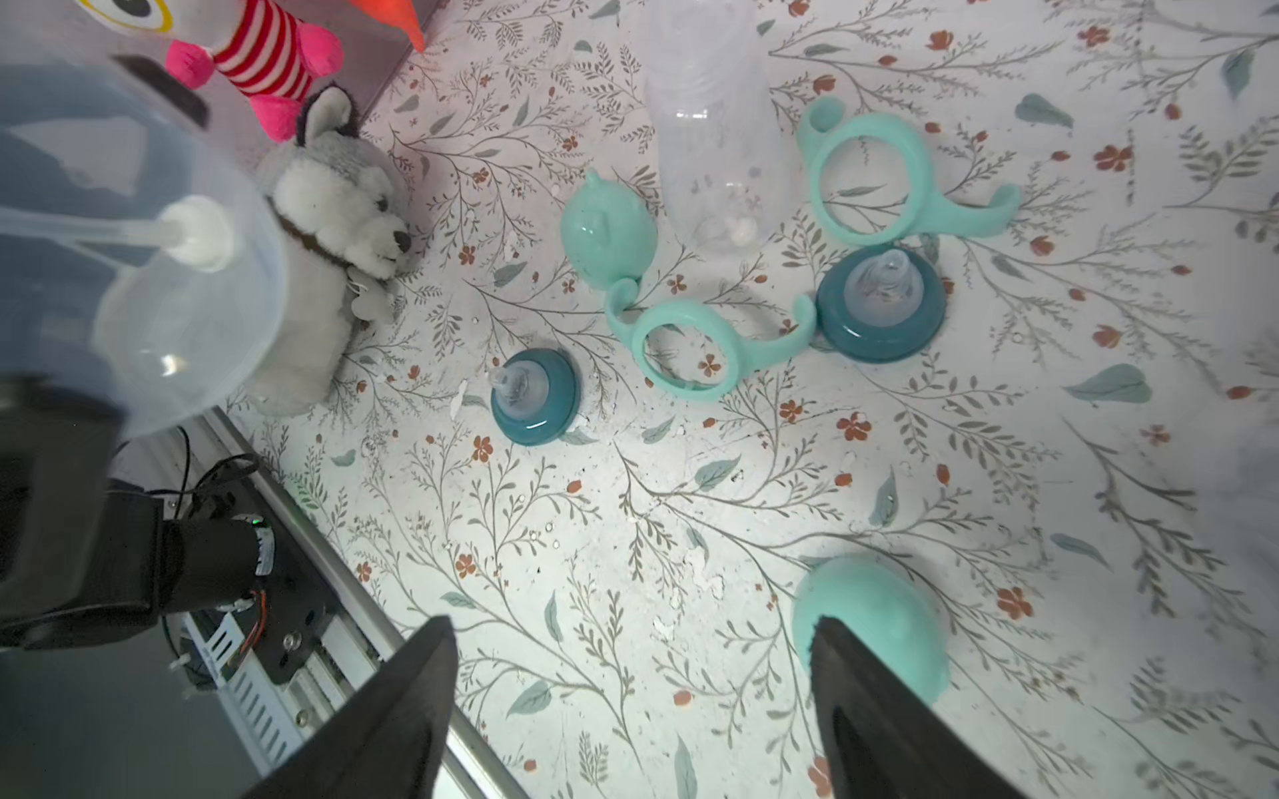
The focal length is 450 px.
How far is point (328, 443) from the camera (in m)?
0.39
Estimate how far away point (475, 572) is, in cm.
31.6
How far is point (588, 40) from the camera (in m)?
0.41
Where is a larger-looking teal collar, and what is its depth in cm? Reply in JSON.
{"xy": [878, 325], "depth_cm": 24.8}
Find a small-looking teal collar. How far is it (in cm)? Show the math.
Location: (537, 409)
Edges: (532, 349), (537, 445)
Apparent size = √((537 − 532)² + (445 − 349)²) = 96 px
Physical size ≈ 6.4 cm
Distance from the camera = focal length × physical size ÷ apparent size = 450 × 6.4 ÷ 96 = 30.0 cm
